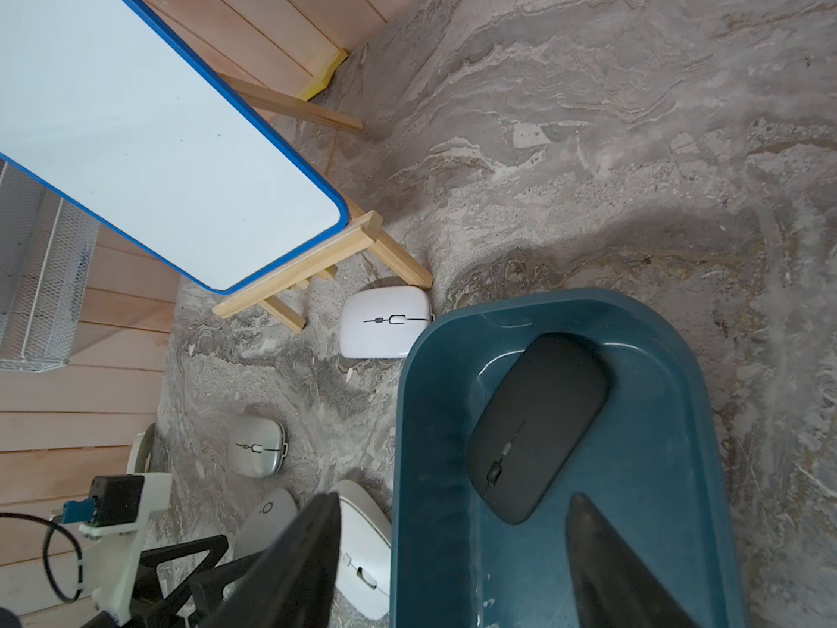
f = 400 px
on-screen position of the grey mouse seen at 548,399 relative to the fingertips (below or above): above
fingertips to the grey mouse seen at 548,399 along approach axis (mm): 125
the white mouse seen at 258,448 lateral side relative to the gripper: left
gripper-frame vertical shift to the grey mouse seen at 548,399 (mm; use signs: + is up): -77
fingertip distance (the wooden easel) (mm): 210
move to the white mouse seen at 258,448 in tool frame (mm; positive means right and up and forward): [-209, -248, 246]
